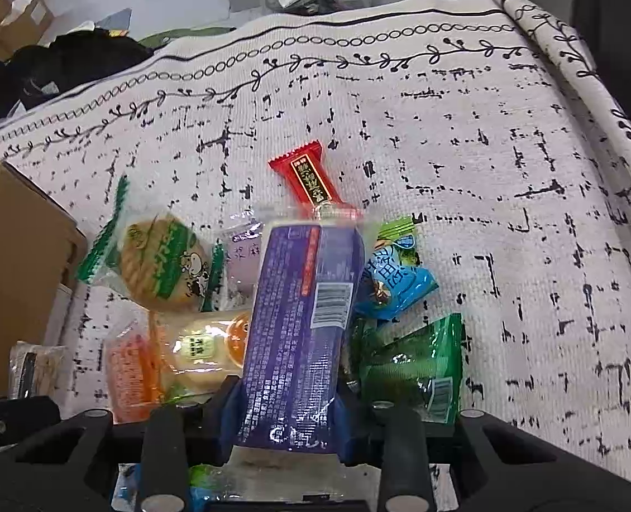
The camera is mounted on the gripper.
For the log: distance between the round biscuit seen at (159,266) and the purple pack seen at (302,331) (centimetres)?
8.5cm
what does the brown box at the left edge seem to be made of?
it looks like it's made of cardboard.
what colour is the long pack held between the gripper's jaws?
it's mostly purple.
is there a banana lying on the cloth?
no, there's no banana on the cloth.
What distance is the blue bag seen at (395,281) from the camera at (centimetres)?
19.6cm
